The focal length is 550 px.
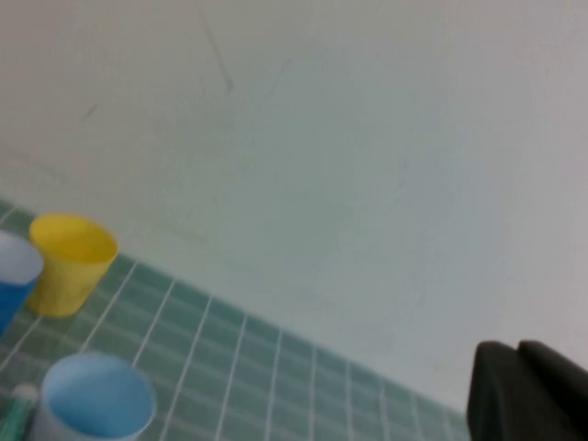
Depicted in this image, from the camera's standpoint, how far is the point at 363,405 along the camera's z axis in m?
0.647

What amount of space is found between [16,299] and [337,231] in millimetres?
342

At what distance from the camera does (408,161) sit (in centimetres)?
59.6

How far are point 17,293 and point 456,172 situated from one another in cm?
43.8

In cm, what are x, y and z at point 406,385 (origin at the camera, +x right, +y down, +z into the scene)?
(15.6, 20.5, 72.6)

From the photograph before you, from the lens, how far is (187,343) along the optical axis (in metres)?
0.583

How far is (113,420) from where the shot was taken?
1.465ft

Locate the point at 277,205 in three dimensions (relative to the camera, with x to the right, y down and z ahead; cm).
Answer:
(-1.1, -2.6, 61.8)

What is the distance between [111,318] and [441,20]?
433 millimetres

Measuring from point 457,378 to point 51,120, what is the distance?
1.889ft

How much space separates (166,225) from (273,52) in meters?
0.227

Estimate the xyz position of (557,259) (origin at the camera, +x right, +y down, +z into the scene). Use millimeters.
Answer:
(311, 36, 644)

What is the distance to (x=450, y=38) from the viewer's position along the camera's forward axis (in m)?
0.541

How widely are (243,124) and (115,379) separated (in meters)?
0.279

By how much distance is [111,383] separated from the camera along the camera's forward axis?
453 millimetres

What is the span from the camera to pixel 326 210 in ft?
2.045

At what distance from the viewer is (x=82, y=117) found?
0.582 meters

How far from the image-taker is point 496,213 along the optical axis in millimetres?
621
